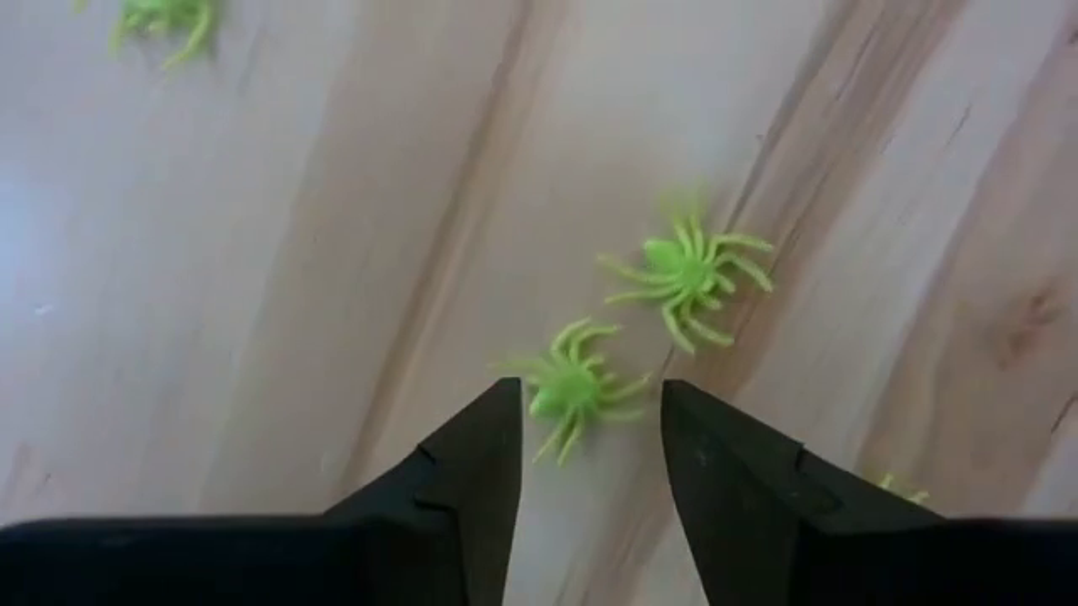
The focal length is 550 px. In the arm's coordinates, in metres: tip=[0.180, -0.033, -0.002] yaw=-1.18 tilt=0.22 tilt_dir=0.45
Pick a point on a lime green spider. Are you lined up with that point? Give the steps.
Lime green spider: at (578, 398)
Spot straight below the gripper: (591, 391)
Offset right in the picture ≈ -0.003 m
Offset up in the picture ≈ -0.001 m
Picture right, in the arm's axes = (cos(yaw), sin(yaw)) = (cos(-1.18), sin(-1.18)) = (0.381, -0.925)
Picture up, in the arm's axes = (-sin(yaw), cos(yaw)) = (0.925, 0.381)
Move = offset right * picture right + offset up * picture up = -0.003 * (0.381, -0.925) + (-0.001) * (0.925, 0.381) = (-0.002, 0.002) m
Goal = tip + move = (0.180, -0.033) + (-0.002, 0.002) = (0.178, -0.031) m
Length of the move = sqrt((-0.002)^2 + 0.002^2) = 0.003 m
Lined up (within 0.02 m)? 0.003 < 0.02, so yes
